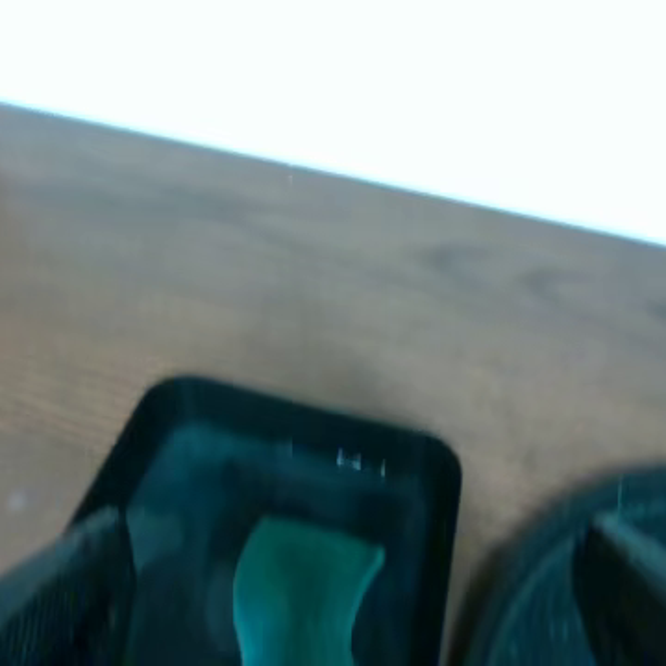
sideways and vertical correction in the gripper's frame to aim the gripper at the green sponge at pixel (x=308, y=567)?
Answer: Left 2.4 cm, then down 16.3 cm
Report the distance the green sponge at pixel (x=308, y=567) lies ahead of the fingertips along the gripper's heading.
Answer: Approx. 14.6 cm
